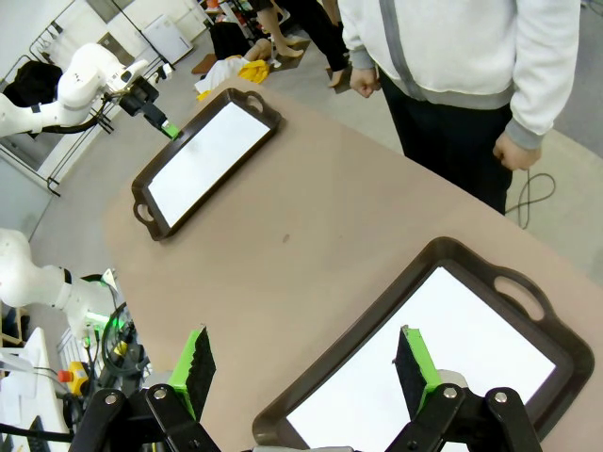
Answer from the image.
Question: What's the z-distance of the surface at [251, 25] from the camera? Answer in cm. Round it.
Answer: 271cm

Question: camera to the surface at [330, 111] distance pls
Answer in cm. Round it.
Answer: 203cm

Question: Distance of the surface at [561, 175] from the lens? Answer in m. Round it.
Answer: 1.21m

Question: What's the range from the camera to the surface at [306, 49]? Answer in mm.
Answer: 2516mm

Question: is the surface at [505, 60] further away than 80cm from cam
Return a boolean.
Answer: False

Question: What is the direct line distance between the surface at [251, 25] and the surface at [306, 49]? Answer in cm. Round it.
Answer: 69cm

